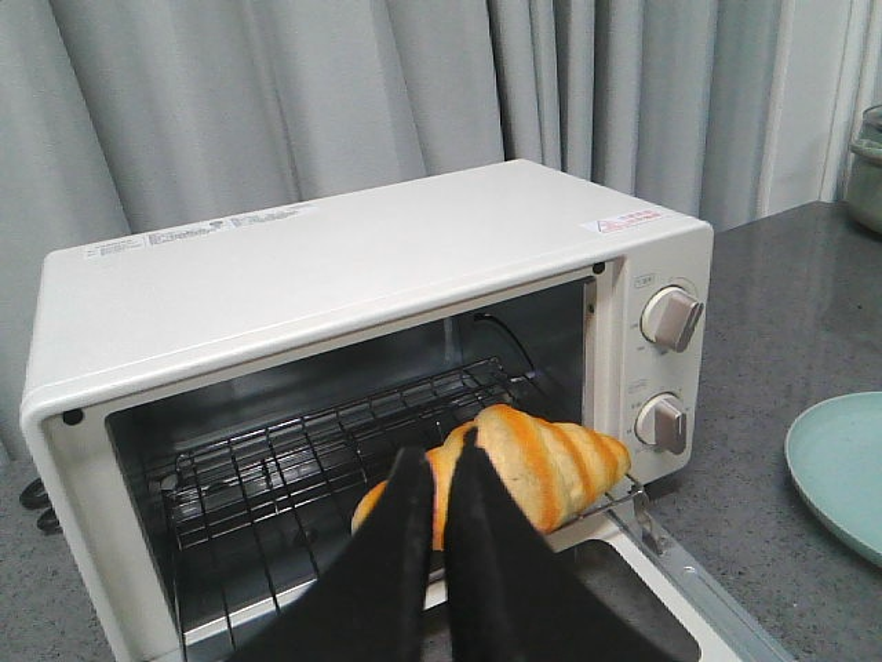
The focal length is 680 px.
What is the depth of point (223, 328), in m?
0.310
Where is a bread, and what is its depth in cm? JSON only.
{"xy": [556, 468], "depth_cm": 34.1}
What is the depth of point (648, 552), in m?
0.385
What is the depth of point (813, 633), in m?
0.373
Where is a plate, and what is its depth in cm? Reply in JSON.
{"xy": [834, 440], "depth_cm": 49.5}
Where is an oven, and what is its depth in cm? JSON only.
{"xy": [234, 371], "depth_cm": 29.8}
